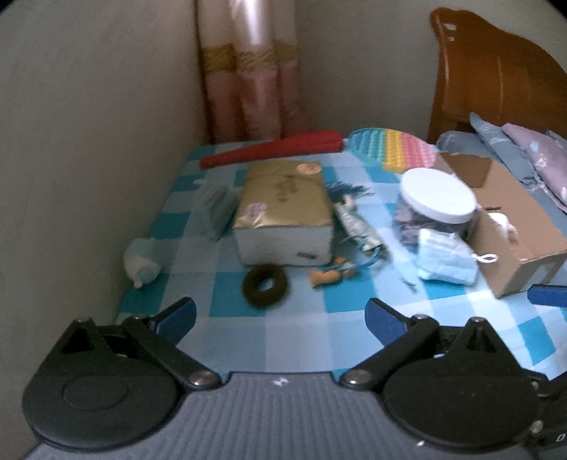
<question>Is the spot near (354, 339) nearer to the point the photo was taken from than the gold box near (283, 212)? (Y/N)</question>
<answer>Y</answer>
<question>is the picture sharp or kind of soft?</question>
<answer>it's a bit soft and grainy, though the main objects are still easy to make out.</answer>
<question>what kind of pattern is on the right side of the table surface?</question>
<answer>yellow polka dots</answer>
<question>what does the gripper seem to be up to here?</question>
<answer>hovering open over a cluttered table, maybe about to pick something up</answer>
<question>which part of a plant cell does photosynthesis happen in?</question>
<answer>the chloroplast</answer>
